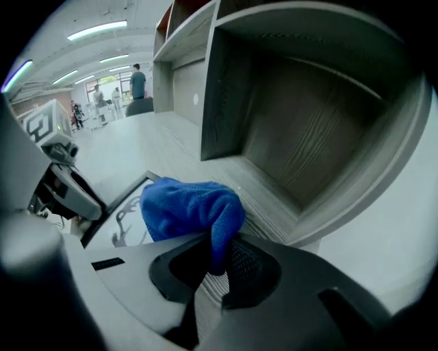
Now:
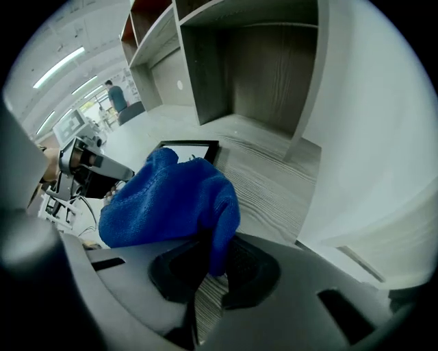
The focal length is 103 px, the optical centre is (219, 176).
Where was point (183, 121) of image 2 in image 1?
[183, 145]
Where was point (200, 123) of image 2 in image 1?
[201, 158]
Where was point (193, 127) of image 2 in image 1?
[191, 161]
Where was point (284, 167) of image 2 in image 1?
hidden
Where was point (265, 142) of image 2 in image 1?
[269, 213]
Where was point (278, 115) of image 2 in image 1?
[292, 178]
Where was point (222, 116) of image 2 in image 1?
[228, 156]
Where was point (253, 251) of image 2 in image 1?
on the gripper
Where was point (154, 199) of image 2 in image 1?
moved
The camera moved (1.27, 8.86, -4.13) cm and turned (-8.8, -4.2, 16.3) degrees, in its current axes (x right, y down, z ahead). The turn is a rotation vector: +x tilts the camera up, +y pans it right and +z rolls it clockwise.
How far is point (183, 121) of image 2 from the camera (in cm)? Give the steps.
In image 1: (183, 145)
Lens distortion: too large to triangulate
Depth by eye ≈ 32.9 cm
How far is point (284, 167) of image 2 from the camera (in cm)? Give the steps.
In image 1: hidden, so can't triangulate
Depth by eye ≈ 16.7 cm
